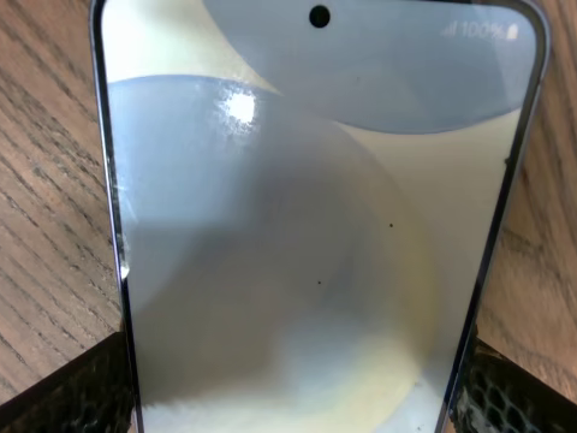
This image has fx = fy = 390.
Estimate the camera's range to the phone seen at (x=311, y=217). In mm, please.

~73 mm

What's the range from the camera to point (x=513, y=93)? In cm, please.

~6.3 cm

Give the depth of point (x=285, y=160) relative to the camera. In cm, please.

~7.0 cm

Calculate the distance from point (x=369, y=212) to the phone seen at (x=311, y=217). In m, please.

~0.011 m

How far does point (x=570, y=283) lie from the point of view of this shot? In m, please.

~0.089 m

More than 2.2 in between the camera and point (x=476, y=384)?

yes

